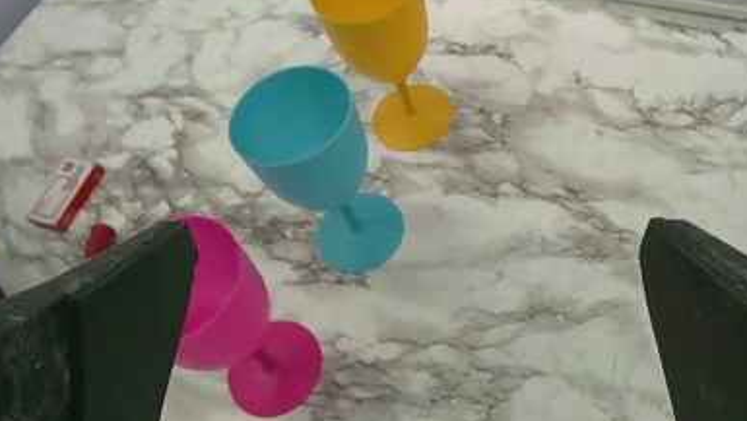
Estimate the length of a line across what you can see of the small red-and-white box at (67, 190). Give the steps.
Real span ≈ 6.7 cm
Edge pixels: (43, 225), (86, 163)
Span in pixels = sqrt((86 - 43)^2 + (225 - 163)^2) = 75 px
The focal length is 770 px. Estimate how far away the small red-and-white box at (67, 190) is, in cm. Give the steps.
Distance = focal length * real span / span in pixels = 770 * 6.7 / 75 = 68.8 cm
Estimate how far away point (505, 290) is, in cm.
58.0
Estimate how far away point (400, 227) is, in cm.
62.5
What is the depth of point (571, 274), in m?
0.577
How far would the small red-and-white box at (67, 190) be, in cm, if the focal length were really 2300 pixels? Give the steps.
Distance = focal length * real span / span in pixels = 2300 * 6.7 / 75 = 205.5 cm
